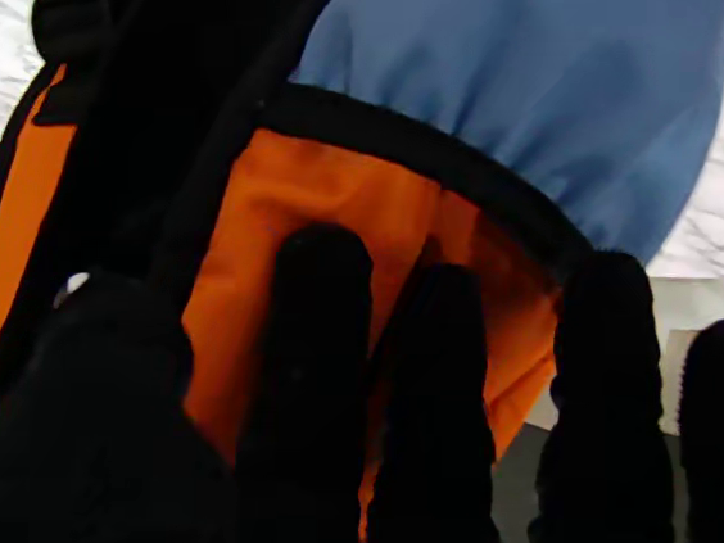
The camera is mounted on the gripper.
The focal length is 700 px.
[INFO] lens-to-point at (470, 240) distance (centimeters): 14
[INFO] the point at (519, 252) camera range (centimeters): 14
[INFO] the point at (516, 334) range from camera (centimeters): 14
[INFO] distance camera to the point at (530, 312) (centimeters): 14
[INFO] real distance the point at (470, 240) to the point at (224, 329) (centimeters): 5
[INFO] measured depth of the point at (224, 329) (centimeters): 12
